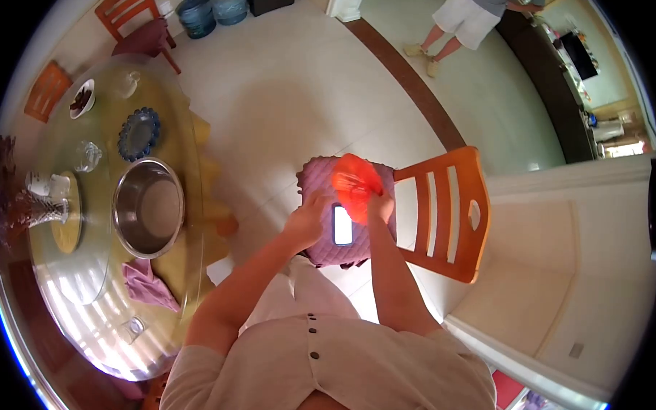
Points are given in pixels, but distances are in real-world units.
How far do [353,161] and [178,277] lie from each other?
634 millimetres

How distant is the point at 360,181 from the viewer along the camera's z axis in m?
0.639

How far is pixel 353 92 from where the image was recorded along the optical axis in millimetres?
1262

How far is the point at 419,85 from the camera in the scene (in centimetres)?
146.4

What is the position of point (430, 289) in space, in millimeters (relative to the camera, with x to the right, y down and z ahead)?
(731, 593, 1379)

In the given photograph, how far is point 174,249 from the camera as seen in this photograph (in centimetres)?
51.5

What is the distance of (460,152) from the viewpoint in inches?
24.24

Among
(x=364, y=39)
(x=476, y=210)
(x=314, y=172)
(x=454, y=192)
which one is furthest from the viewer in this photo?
(x=364, y=39)

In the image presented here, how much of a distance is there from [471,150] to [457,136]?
3.874 feet

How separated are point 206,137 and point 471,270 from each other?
1.044 m

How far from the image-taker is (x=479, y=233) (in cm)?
55.5

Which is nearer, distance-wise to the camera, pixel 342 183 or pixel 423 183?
pixel 342 183

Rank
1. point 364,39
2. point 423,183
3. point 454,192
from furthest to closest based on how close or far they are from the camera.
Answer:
point 364,39, point 423,183, point 454,192

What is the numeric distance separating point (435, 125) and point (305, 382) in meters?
1.752

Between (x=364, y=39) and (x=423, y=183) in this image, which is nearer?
(x=423, y=183)

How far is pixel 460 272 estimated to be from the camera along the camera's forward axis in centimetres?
59.0

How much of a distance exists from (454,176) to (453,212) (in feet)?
0.396

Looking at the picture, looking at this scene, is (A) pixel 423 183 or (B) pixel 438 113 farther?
(B) pixel 438 113

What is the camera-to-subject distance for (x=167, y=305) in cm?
49.6

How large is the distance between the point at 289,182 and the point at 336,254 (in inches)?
22.07

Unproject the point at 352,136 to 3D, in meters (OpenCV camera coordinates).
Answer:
(0.143, -0.403, 1.263)

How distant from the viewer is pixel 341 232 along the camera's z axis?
898mm

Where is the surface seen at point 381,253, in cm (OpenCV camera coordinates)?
(11.9, 10.8, 47.7)
